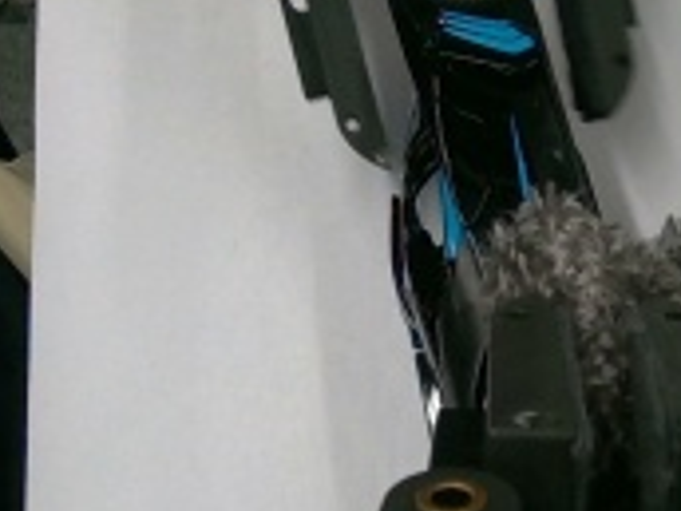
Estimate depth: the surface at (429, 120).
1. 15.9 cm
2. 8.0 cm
1
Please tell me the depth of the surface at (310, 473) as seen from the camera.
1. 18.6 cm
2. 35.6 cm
1
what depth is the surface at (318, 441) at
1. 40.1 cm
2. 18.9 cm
2
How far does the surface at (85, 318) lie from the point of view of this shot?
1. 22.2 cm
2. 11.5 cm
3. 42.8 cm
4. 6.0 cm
1
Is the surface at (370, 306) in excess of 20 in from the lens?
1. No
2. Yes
1
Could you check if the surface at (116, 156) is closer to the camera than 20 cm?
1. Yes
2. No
2
